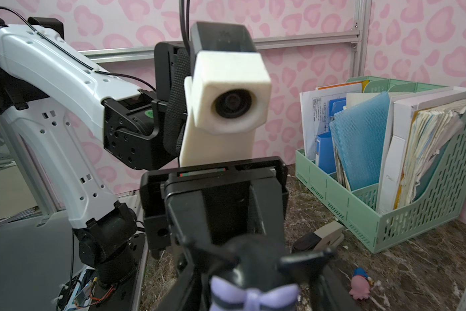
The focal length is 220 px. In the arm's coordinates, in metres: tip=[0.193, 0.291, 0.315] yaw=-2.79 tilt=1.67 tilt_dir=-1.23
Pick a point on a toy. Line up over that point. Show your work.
Toy: at (254, 290)
Where the gripper would land: (256, 272)
Gap right in the picture ≈ 0.000 m
Gap up in the picture ≈ -0.016 m
Picture right, in the arm's axes = (cos(yaw), sin(yaw)) = (cos(-2.79), sin(-2.79)) = (-0.939, -0.344)
Picture up, in the arm's axes = (-sin(yaw), cos(yaw)) = (0.344, -0.939)
Move = gap right · picture right + gap up · picture up = 0.000 · (-0.939, -0.344) + (-0.016) · (0.344, -0.939) = (-0.006, 0.015) m
New position = tip + move = (0.193, 0.291) + (-0.006, 0.015) = (0.187, 0.306) m
Length of the move = √((-0.006)² + 0.015²) = 0.016 m
Lined up to begin with (within 0.02 m)? 0.016 < 0.02, so yes
